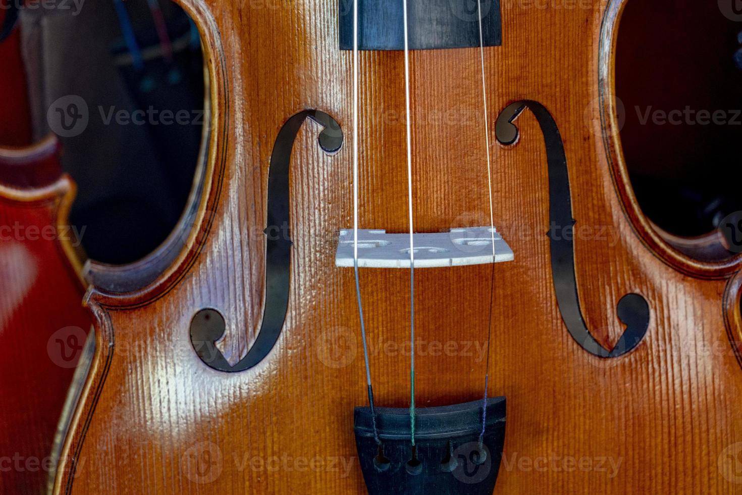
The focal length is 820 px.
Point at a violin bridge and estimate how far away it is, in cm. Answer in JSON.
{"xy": [424, 248], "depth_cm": 19.4}
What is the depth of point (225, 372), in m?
0.21
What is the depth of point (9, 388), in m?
0.26
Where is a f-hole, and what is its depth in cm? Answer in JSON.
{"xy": [274, 252], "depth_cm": 20.8}
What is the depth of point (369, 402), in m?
0.20
